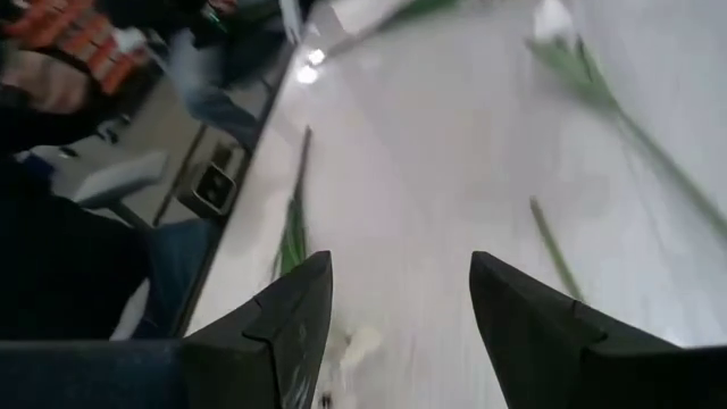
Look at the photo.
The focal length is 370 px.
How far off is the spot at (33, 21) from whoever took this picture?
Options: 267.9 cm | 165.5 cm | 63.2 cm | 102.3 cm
267.9 cm

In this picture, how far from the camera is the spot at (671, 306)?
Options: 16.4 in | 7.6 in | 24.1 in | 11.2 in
7.6 in

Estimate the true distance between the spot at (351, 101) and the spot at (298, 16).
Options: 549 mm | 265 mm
265 mm

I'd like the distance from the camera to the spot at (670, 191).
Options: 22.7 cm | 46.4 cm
22.7 cm

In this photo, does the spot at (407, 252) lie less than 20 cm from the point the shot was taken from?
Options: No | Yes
No

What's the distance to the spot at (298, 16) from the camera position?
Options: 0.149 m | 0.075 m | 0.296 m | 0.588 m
0.588 m

